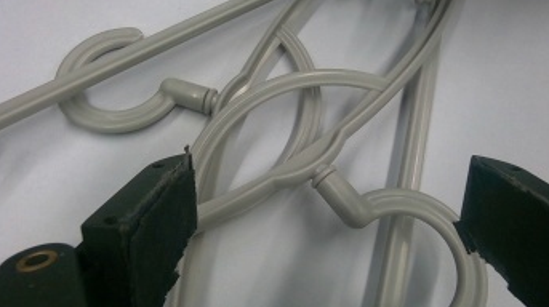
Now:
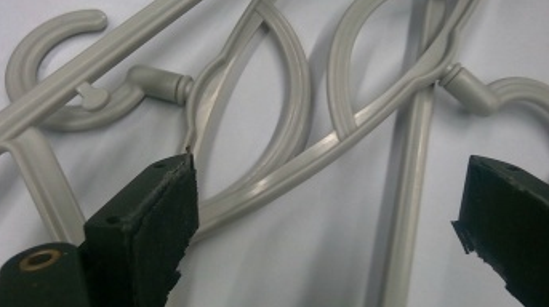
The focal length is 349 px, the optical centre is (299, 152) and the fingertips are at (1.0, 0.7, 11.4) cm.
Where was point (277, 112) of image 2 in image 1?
[292, 123]
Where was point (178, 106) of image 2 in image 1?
[204, 115]
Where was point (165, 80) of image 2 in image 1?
[194, 92]
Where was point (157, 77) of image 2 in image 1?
[187, 89]
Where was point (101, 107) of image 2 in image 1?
[135, 114]
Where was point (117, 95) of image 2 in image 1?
[150, 103]
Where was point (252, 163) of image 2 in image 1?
[267, 169]
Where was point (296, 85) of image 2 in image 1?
[309, 100]
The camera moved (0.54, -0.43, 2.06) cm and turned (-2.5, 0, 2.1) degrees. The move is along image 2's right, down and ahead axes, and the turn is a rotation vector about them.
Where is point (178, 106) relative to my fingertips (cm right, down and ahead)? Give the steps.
In image 1: (204, 115)
Lens distortion: small
With the camera's turn undone = (204, 115) rotated by (2.5, 0, -2.1) degrees = (202, 103)
Disparity in x = 202 - 178 = 24 px
Pixels from centre = 202 - 299 = -97 px
Depth = (focal length × move right - pixels from centre × move ahead) / disparity = (349 × 0.54 - (-97) × 2.06) / 24 = (188.46 - (-199.82)) / 24 = 388.28 / 24 = 16.2 cm
Right of the camera = (x - centre x) × depth / focal length = (178 - 299) × 16.2 / 349 = -5.6 cm
Down from the camera = (y - centre y) × depth / focal length = (106 - 152) × 16.2 / 349 = -2.1 cm
Offset = (right, down, depth) - fingertips = (-5.6, -2.1, 16.2) - (1.0, 0.7, 11.4) = (-6.6, -2.8, 4.8) cm
Would closing now pinch that exact spot? no
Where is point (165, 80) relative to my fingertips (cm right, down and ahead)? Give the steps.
In image 1: (194, 92)
Lens distortion: small
With the camera's turn undone = (194, 92) rotated by (2.5, 0, -2.1) degrees = (191, 80)
Disparity in x = 191 - 165 = 26 px
Pixels from centre = 191 - 299 = -108 px
Depth = (focal length × move right - pixels from centre × move ahead) / disparity = (349 × 0.54 - (-108) × 2.06) / 26 = (188.46 - (-222.48)) / 26 = 410.94 / 26 = 15.8 cm
Right of the camera = (x - centre x) × depth / focal length = (165 - 299) × 15.8 / 349 = -6.1 cm
Down from the camera = (y - centre y) × depth / focal length = (80 - 152) × 15.8 / 349 = -3.3 cm
Offset = (right, down, depth) - fingertips = (-6.1, -3.3, 15.8) - (1.0, 0.7, 11.4) = (-7.1, -4.0, 4.4) cm
Would closing now pinch that exact spot? no
